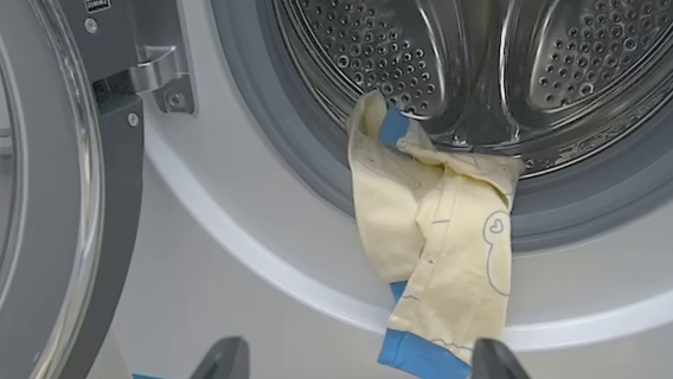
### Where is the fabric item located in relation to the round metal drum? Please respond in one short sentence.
It is hanging over the lower rim of the drum's opening.

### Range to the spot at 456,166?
412 mm

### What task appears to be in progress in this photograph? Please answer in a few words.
Loading or unloading laundry

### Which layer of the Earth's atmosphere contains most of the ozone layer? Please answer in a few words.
The stratosphere

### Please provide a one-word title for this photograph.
Laundry

